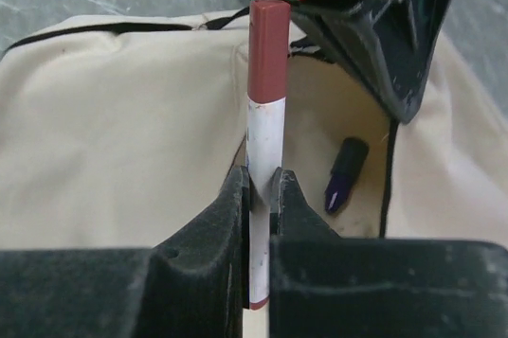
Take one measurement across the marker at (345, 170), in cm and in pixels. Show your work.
Physical size: about 5.9 cm
Endpoints: (328, 212), (359, 138)
Size in the image = sqrt((359 - 328)^2 + (212 - 138)^2) = 80 px
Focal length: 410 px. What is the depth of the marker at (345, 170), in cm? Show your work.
Distance = focal length * physical size / size in the image = 410 * 5.9 / 80 = 30.2 cm
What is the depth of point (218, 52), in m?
0.28
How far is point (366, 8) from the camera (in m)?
0.14
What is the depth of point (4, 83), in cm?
23.4
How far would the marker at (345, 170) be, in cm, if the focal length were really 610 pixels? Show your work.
Distance = focal length * physical size / size in the image = 610 * 5.9 / 80 = 45.0 cm
